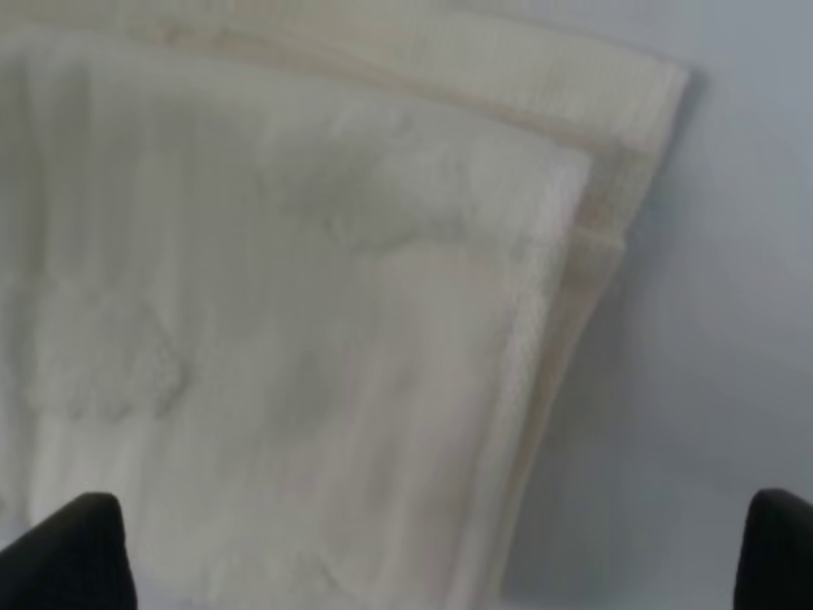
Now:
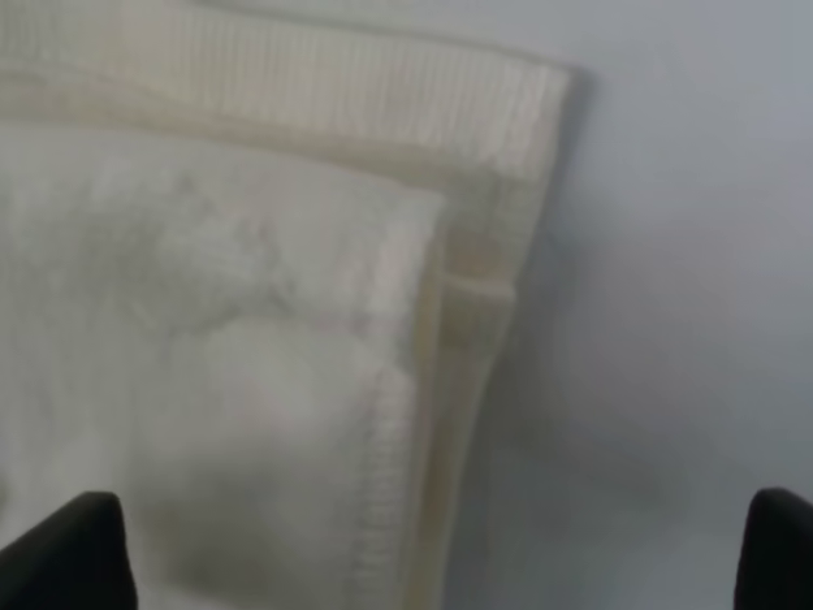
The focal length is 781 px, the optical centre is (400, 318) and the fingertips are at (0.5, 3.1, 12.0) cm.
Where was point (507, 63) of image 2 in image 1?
[644, 59]
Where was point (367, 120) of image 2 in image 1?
[529, 95]
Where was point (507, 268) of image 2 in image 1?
[619, 225]
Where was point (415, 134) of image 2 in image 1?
[564, 109]
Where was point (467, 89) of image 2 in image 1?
[609, 77]
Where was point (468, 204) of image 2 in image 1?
[600, 169]
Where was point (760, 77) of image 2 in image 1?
out of view
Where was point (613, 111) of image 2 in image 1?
[720, 104]
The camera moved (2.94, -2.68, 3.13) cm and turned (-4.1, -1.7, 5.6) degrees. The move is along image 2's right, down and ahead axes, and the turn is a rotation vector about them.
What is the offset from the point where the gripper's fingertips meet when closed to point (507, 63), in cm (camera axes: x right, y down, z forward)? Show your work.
Match in image 1: (644, 59)
Lens distortion: small
Corrected for the turn = (644, 59) rotated by (4.1, 1.7, -5.6) degrees = (647, -32)
Disparity in x = 647 − 507 = 140 px
Pixels from centre = 647 − 400 = 247 px
Depth = (focal length × move right − pixels from centre × move ahead) ÷ disparity = (781 × 2.94 − 247 × 3.13) ÷ 140 = (2296.14 − 773.11) ÷ 140 = 1523.03 ÷ 140 = 10.9 cm
Right of the camera = (x − centre x) × depth ÷ focal length = (507 − 400) × 10.9 ÷ 781 = 1.5 cm
Down from the camera = (y − centre y) × depth ÷ focal length = (63 − 318) × 10.9 ÷ 781 = -3.6 cm
From the fingertips = (right, down, depth) − fingertips = (1.5, -3.6, 10.9) − (0.5, 3.1, 12.0) = (1.0, -6.7, -1.1) cm
Between the fingers? no
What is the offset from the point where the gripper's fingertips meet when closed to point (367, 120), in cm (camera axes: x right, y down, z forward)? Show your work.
Match in image 1: (529, 95)
Lens distortion: small
Corrected for the turn = (529, 95) rotated by (4.1, 1.7, -5.6) degrees = (530, 19)
Disparity in x = 530 − 367 = 163 px
Pixels from centre = 530 − 400 = 130 px
Depth = (focal length × move right − pixels from centre × move ahead) ÷ disparity = (781 × 2.94 − 130 × 3.13) ÷ 163 = (2296.14 − 406.9) ÷ 163 = 1889.24 ÷ 163 = 11.6 cm
Right of the camera = (x − centre x) × depth ÷ focal length = (367 − 400) × 11.6 ÷ 781 = -0.5 cm
Down from the camera = (y − centre y) × depth ÷ focal length = (120 − 318) × 11.6 ÷ 781 = -2.9 cm
From the fingertips = (right, down, depth) − fingertips = (-0.5, -2.9, 11.6) − (0.5, 3.1, 12.0) = (-1.0, -6.0, -0.4) cm
Between the fingers? no
